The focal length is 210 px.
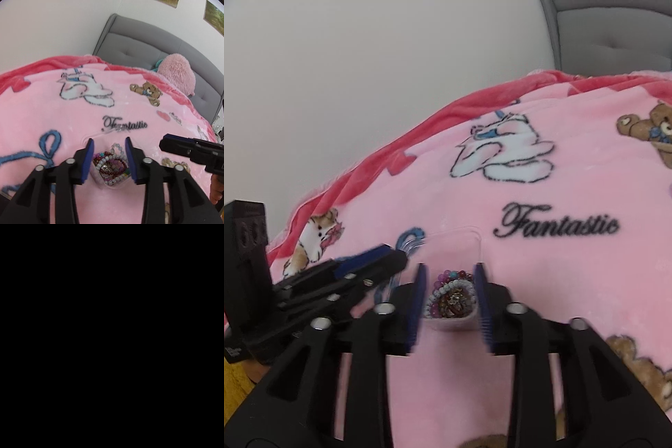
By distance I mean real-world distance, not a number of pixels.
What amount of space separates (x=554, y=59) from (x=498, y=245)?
103.1 centimetres

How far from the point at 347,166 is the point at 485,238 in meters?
0.61

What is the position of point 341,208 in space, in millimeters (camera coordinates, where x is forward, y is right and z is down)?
(476, -263, -36)

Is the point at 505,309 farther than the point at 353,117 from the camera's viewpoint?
No

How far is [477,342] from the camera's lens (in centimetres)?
19.2

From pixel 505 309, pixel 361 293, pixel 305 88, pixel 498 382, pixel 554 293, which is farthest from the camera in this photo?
pixel 305 88

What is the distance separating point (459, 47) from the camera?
0.57 m

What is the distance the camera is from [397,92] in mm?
599

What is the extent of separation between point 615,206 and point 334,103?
761 millimetres

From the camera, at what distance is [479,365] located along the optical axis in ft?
0.57

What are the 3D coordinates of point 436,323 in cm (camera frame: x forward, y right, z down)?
(21.5, -1.3, 10.9)

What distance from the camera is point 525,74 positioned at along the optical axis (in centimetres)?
71.2

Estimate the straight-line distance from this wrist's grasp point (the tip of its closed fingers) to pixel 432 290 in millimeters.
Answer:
133

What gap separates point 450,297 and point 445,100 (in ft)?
2.28

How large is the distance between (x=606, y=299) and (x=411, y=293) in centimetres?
19.4

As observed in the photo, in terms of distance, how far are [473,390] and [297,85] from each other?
828mm

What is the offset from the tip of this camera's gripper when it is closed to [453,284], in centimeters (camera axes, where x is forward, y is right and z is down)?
(9.9, 0.4, 3.4)

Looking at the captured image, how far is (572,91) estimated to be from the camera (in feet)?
1.43

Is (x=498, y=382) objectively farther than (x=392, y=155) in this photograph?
No

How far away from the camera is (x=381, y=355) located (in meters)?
0.06

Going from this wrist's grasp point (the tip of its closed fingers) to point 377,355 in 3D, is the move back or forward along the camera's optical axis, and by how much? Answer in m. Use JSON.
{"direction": "back", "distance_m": 0.075}

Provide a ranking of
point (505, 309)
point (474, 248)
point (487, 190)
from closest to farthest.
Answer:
point (505, 309), point (474, 248), point (487, 190)

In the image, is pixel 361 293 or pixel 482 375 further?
pixel 482 375

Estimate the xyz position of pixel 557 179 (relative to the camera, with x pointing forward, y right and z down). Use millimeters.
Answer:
(275, 158, -63)

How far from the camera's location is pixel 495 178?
31.3 centimetres

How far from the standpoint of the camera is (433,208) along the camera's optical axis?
34.0 cm

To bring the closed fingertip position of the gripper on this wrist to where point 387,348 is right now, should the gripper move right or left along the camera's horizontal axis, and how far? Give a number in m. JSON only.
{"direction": "left", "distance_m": 0.024}
